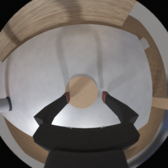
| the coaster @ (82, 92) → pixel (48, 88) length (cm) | 11 |
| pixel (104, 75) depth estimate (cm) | 17 |
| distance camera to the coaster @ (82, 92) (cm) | 17 |
